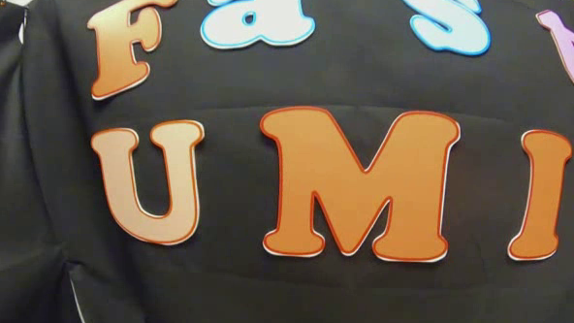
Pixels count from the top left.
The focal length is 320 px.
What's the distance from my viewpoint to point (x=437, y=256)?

511 mm

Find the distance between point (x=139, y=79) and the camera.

621 mm

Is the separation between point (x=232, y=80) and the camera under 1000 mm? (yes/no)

yes

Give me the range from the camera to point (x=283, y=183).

544 mm

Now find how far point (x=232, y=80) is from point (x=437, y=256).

531 mm

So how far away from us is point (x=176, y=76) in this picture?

601 mm

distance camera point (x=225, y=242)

583 mm

